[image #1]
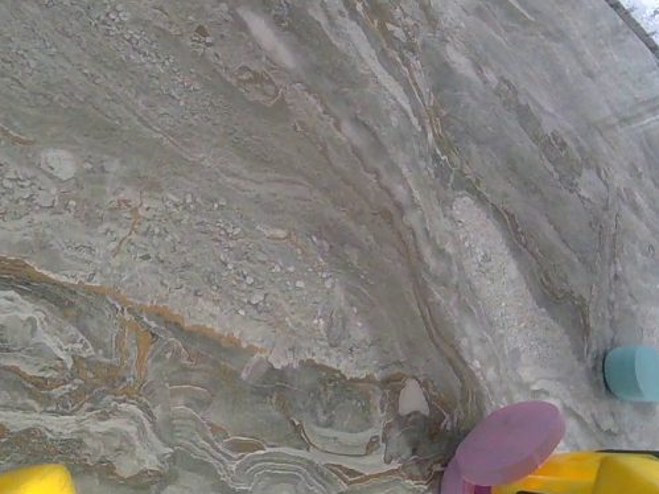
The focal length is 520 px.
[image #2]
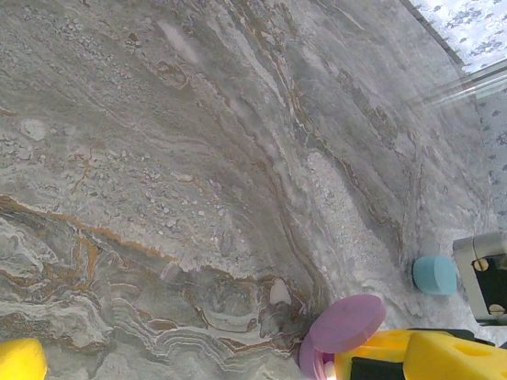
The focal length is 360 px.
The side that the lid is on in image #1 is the right.
